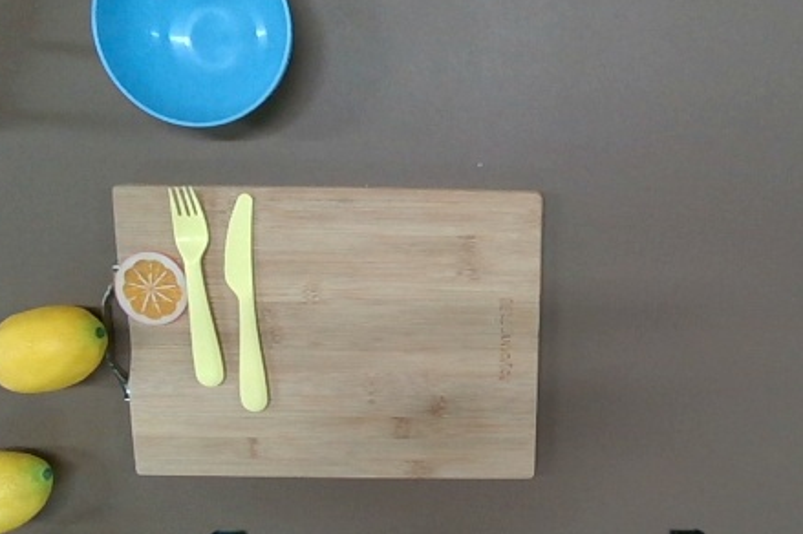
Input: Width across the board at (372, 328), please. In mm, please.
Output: roughly 236 mm
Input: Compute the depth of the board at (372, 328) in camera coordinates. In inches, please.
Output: It's 22.2 in away.
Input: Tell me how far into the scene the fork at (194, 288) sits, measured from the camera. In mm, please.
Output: The camera is 550 mm from the fork at (194, 288).
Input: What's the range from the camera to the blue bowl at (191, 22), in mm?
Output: Estimated at 523 mm.
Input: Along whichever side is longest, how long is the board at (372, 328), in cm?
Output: I'd guess 34.6 cm.
